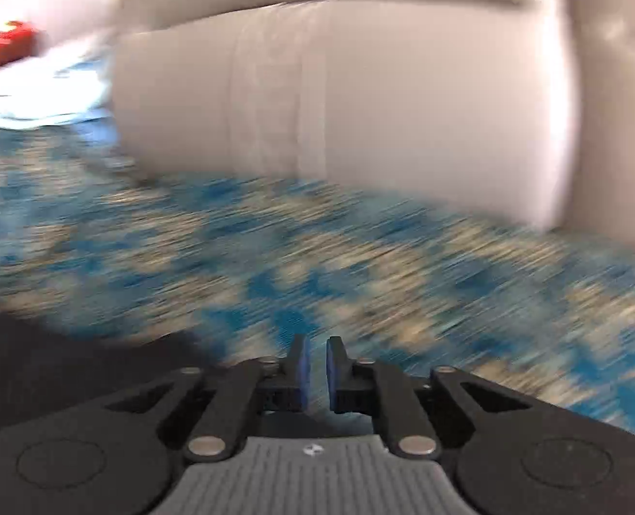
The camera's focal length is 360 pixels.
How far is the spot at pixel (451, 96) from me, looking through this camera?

The spot at pixel (451, 96) is at a depth of 33.9cm.

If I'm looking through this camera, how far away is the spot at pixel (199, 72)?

The distance between the lens and the spot at pixel (199, 72) is 41.7cm.

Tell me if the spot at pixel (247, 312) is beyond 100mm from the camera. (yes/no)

Yes

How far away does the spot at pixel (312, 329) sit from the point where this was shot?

The spot at pixel (312, 329) lies at roughly 23.1cm from the camera.

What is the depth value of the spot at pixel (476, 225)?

From where the picture was taken, the spot at pixel (476, 225) is about 33.6cm away.

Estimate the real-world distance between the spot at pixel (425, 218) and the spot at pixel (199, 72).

distance from the spot at pixel (425, 218) to the spot at pixel (199, 72) is roughly 34.1cm

